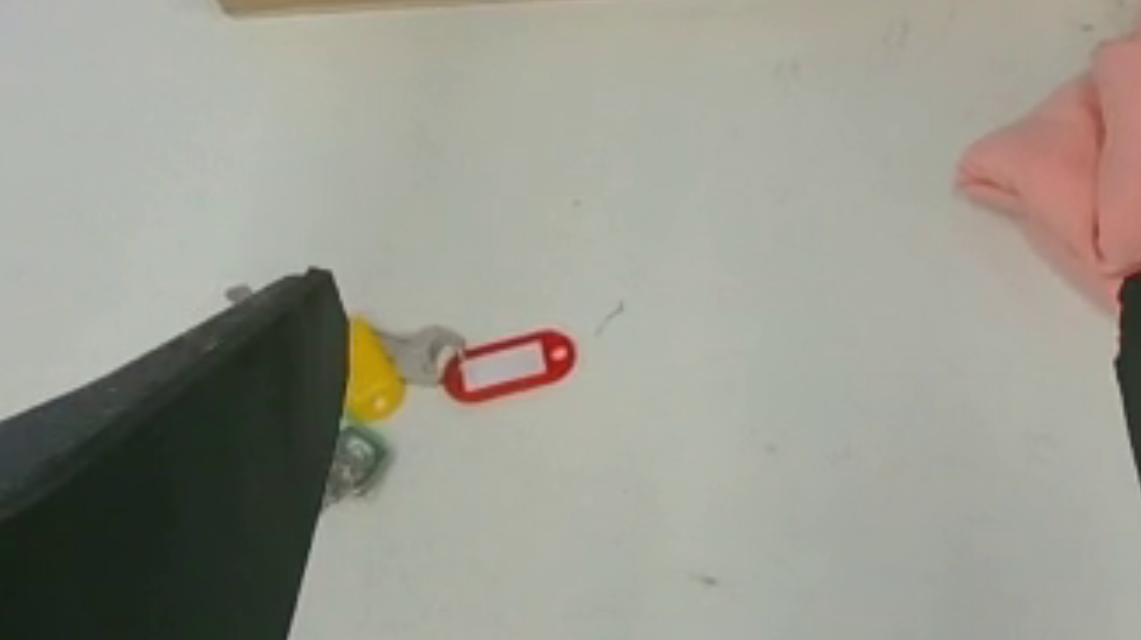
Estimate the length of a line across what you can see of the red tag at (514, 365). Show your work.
True span ≈ 4.9 cm
Edges: (444, 383), (577, 350)
Apparent span = √((577 - 444)² + (383 - 350)²) = 137 px
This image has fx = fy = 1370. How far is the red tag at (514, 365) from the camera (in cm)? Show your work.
Depth = focal length × true span / apparent span = 1370 × 4.9 / 137 = 49.0 cm
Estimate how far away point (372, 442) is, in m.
0.481
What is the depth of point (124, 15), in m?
0.662
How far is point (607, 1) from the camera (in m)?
0.621
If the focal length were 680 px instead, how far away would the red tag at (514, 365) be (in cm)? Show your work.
Depth = focal length × true span / apparent span = 680 × 4.9 / 137 = 24.3 cm
